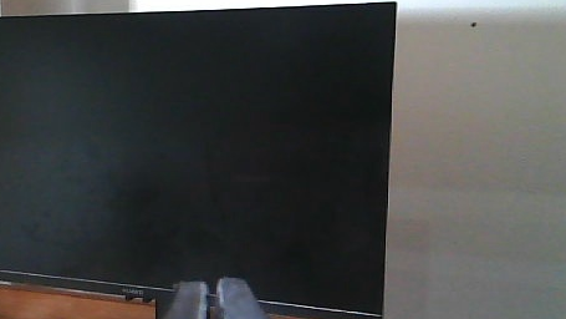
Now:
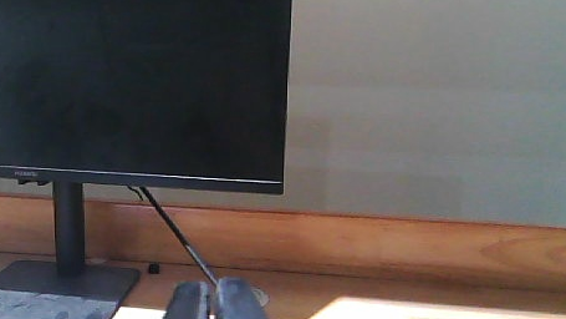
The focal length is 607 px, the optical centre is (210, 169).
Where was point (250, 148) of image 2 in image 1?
[349, 279]
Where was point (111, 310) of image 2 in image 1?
out of view
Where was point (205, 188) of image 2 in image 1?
[304, 316]
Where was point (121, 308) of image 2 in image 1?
out of view
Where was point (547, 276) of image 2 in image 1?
out of view
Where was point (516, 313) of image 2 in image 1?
out of view
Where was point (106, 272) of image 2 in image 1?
out of view
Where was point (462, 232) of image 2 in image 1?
out of view
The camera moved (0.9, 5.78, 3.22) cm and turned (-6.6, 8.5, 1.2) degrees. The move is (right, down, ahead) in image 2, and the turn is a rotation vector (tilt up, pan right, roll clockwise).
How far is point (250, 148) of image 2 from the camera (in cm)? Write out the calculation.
Same point in image 1: (349, 279)
Lens distortion: small
With the camera's turn undone = (349, 279) rotated by (6.6, -8.5, -1.2) degrees = (257, 204)
Parallax in y = 204 − 148 = 56 px
Pixels from centre = 204 − 169 = 35 px
Depth = (focal length × move down − pixels from centre × move ahead) ÷ parallax = (607 × 5.78 − 35 × 3.22) ÷ 56 = (3508.46 − 112.7) ÷ 56 = 3395.76 ÷ 56 = 60.6 cm
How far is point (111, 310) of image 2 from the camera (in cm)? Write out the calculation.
Same point in image 1: out of view, so can't triangulate
Estimated depth ≈ 68.7 cm
